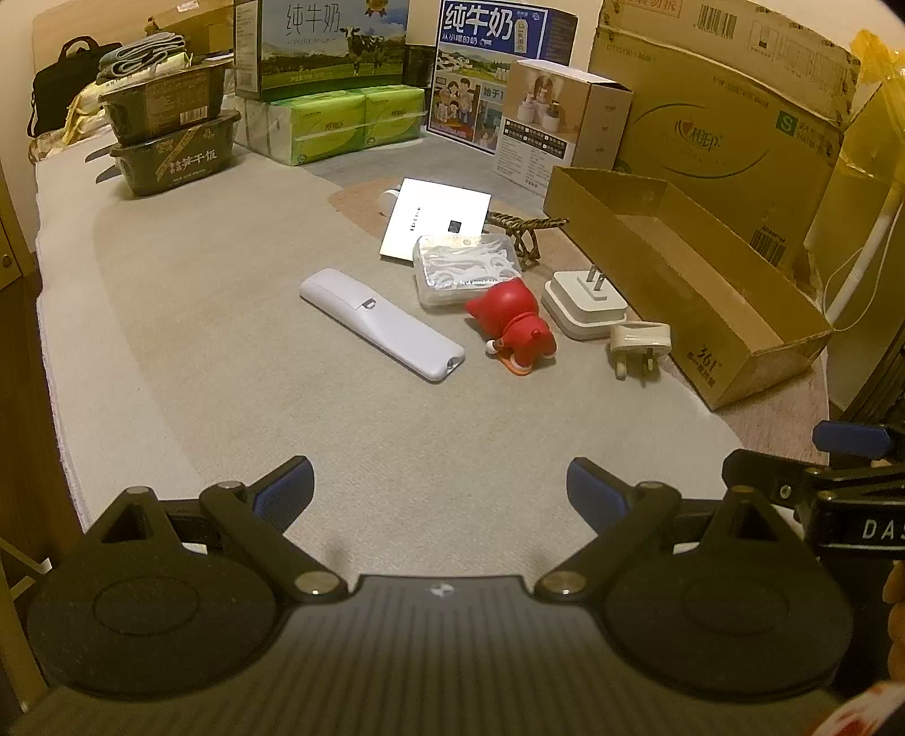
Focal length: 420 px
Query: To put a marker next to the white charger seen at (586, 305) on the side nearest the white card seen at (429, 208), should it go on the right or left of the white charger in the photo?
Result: Left
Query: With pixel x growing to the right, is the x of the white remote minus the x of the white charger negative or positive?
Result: Negative
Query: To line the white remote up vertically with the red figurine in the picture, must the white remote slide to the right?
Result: Yes
